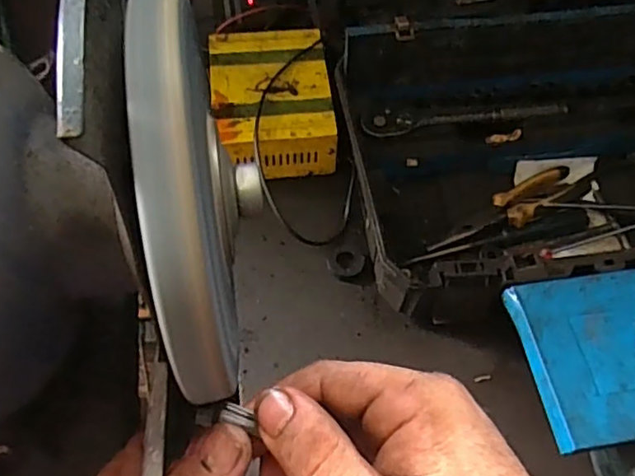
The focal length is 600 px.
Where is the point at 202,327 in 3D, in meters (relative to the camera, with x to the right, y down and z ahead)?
(-0.030, 0.023, 0.158)

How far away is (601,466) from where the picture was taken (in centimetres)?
53.4

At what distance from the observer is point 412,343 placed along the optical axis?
0.605m

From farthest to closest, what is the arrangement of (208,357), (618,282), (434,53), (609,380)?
(434,53) → (618,282) → (609,380) → (208,357)

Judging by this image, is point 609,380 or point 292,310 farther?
point 292,310

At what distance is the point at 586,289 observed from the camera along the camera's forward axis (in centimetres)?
55.0

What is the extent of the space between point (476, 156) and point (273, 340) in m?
0.322

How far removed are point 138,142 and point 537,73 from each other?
68.2 centimetres

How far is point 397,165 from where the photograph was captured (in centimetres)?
68.7

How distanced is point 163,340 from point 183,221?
3.4 cm

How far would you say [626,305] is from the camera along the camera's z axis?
0.547m

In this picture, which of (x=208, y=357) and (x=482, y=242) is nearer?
(x=208, y=357)

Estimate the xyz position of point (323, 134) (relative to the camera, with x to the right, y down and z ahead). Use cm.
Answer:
(0.6, -11.4, 66.0)

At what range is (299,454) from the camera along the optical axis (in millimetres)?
188

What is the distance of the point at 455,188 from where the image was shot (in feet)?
2.324

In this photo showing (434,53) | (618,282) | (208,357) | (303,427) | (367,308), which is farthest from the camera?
(434,53)

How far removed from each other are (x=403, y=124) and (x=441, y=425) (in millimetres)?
539

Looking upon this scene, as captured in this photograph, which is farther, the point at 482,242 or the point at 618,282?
the point at 482,242

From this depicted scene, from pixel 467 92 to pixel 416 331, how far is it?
0.996 ft

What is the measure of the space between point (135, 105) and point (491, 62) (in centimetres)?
64.1

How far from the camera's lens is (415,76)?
0.700 metres

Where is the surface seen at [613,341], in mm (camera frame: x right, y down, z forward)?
(262, 92, 528)

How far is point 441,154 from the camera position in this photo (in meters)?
0.699
